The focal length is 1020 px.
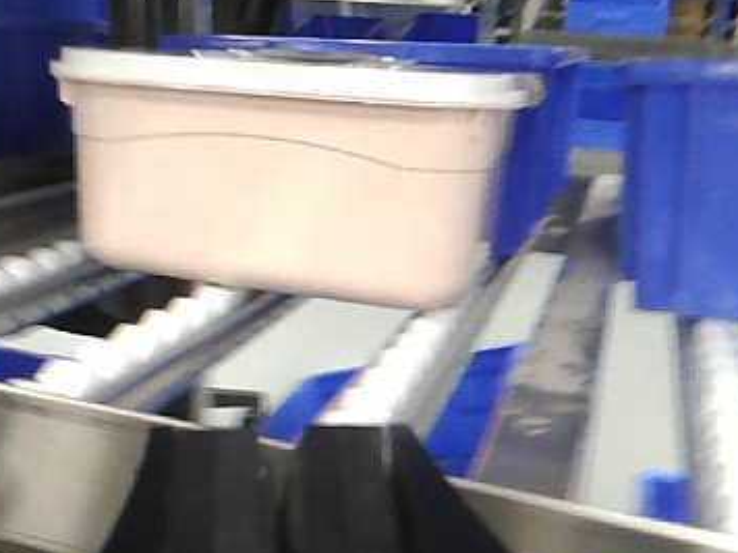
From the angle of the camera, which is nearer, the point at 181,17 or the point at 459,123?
the point at 459,123

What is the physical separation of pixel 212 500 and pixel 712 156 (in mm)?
630

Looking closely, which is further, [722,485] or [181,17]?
[181,17]

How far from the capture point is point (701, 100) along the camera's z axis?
66.7cm

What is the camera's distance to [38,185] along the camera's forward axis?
3.346 ft

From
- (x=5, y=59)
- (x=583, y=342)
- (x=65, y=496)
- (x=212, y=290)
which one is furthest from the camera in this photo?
(x=5, y=59)

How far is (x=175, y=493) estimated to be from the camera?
0.101 m

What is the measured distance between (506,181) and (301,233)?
0.183m

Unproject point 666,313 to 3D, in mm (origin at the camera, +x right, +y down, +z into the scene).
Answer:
(195, 24, 709)

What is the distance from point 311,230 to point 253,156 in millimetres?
59

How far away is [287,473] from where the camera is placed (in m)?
0.105

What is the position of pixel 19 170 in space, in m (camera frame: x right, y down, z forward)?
(-0.350, -0.106, 1.002)

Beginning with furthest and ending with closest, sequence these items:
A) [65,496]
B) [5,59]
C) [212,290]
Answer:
[5,59] > [212,290] > [65,496]

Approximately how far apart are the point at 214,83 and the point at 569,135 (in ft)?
1.215

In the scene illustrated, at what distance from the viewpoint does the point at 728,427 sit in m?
0.534

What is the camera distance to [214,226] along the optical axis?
65.2cm

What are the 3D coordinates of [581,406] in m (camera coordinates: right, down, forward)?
(0.093, 0.057, 0.471)

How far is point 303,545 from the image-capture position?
0.313ft

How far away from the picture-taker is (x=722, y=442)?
1.694ft

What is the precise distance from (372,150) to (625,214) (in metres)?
0.197

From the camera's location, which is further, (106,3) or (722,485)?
(106,3)

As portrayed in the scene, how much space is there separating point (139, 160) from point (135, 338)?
0.140 metres

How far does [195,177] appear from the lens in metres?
0.642
